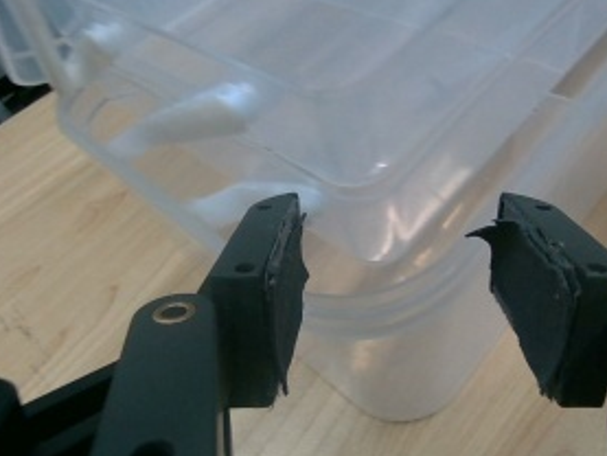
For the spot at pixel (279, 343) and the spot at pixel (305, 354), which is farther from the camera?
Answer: The spot at pixel (305, 354) sits farther back.
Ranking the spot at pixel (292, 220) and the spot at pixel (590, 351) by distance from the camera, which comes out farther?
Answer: The spot at pixel (292, 220), by depth.
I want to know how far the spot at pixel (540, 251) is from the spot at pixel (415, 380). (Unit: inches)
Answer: The distance is about 5.0 inches.
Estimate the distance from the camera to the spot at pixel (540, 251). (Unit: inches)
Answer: Somewhere near 3.3 inches.
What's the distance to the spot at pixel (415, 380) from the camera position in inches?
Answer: Estimated at 7.7 inches.
